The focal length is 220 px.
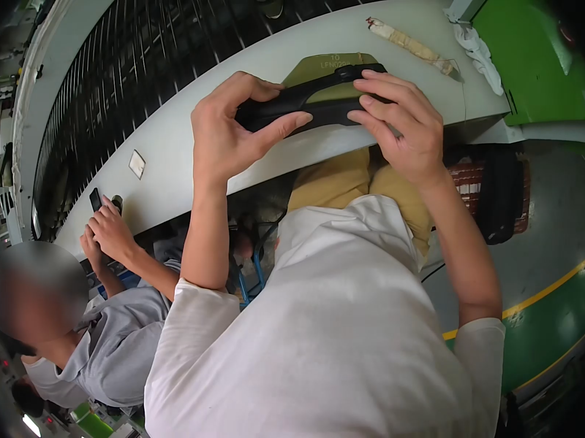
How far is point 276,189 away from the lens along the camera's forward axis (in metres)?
1.140

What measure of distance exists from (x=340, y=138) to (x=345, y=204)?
0.173 meters

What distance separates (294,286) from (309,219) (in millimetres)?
182

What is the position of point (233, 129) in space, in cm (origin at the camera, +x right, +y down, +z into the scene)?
(-6.0, -9.3, 21.4)

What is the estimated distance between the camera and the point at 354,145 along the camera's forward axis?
313 millimetres

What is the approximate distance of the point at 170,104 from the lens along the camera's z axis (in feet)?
1.204

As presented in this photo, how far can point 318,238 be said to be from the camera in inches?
15.46

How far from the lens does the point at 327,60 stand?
24.4cm

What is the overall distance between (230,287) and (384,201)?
527 millimetres

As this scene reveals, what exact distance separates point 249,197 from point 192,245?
777 mm

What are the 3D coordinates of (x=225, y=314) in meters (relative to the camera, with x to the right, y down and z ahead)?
(-0.102, 0.148, 0.312)

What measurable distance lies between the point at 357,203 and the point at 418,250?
174 millimetres

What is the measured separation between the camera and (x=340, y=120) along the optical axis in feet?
0.863

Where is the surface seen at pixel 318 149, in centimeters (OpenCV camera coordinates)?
(4.0, -10.5, 32.7)

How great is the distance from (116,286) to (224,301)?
51.0 cm

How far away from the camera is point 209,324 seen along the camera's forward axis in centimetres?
27.3

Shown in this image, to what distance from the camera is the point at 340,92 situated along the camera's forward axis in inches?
8.88

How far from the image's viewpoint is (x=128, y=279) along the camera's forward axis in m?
0.972
